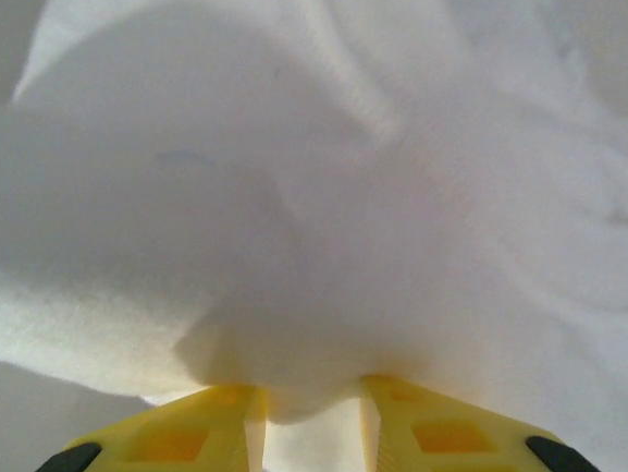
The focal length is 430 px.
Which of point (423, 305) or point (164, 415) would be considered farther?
point (423, 305)

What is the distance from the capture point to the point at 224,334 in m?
0.09

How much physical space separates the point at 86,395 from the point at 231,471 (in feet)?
0.24

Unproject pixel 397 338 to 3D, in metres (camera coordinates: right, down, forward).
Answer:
(0.019, 0.023, 0.098)

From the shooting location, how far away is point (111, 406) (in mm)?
115

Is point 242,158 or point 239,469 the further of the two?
point 242,158

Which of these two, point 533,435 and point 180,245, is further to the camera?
point 180,245

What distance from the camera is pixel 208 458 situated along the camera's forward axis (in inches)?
2.37

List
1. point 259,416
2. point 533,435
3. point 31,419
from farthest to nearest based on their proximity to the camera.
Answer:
point 31,419
point 259,416
point 533,435

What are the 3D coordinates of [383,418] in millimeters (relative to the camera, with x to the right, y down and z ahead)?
(12, 30, 71)

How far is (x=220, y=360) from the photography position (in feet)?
0.29

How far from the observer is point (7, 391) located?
0.11 m

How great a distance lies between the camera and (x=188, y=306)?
0.09m

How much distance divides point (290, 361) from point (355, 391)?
17 millimetres

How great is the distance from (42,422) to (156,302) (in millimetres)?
59

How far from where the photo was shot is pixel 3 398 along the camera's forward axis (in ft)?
0.35

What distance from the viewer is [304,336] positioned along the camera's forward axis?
0.09 meters

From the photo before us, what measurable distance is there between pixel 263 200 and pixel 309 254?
16 millimetres

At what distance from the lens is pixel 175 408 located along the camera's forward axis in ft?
0.25

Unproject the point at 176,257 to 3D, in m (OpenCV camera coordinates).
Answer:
(-0.028, 0.004, 0.087)

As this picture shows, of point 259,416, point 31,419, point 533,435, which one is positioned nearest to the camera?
point 533,435

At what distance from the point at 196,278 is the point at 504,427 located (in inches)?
2.43

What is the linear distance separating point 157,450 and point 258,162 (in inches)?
2.36
